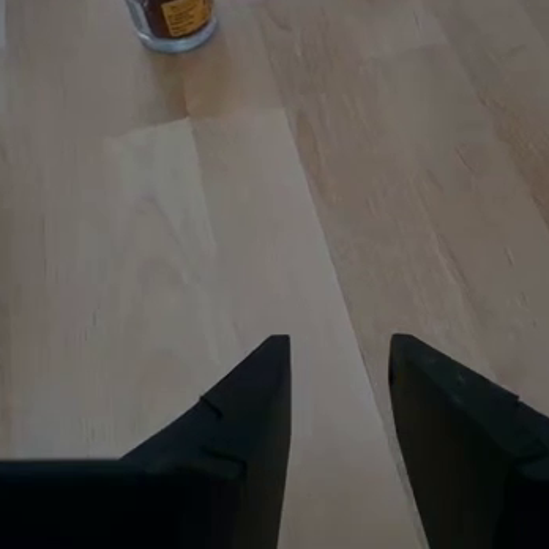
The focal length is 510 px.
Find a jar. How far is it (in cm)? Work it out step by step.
Position in the image: (169, 5)
Opposite edges: (131, 17), (215, 17)
Size in the image = 215 - 131 = 84 px
Physical size ~ 3.9 cm
Depth = focal length * physical size / size in the image = 510 * 3.9 / 84 = 23.7 cm
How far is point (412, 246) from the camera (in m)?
0.202
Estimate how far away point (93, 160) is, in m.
0.229
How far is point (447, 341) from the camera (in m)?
0.185
